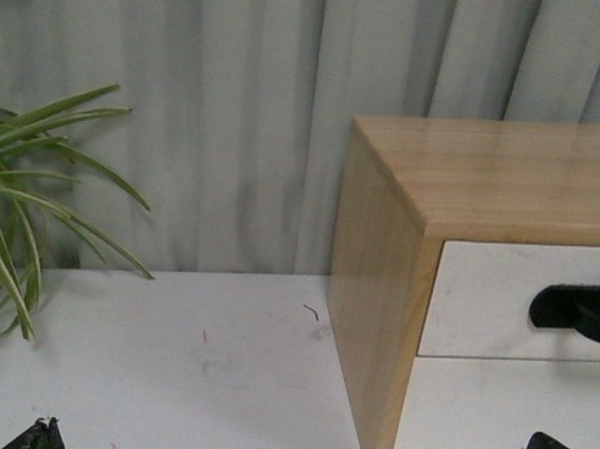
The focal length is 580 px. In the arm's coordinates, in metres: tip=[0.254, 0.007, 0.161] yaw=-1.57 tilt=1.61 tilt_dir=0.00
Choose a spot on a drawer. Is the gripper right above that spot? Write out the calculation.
Drawer: pixel (491, 300)
Where the gripper would land: below the picture
Gap right in the picture ≈ 0.149 m
Gap up in the picture ≈ 0.219 m
Picture right, in the arm's axes = (cos(yaw), sin(yaw)) = (cos(-1.57), sin(-1.57)) = (0.001, -1.000)
Picture up, in the arm's axes = (-sin(yaw), cos(yaw)) = (1.000, 0.001)
Move = gap right * picture right + gap up * picture up = 0.149 * (0.001, -1.000) + 0.219 * (1.000, 0.001) = (0.219, -0.149) m
Goal = tip + move = (0.254, 0.007) + (0.219, -0.149) = (0.473, -0.142) m
Distance to move = sqrt(0.219^2 + (-0.149)^2) = 0.265 m
Lined up (within 0.02 m)? 0.265 >= 0.02, so no
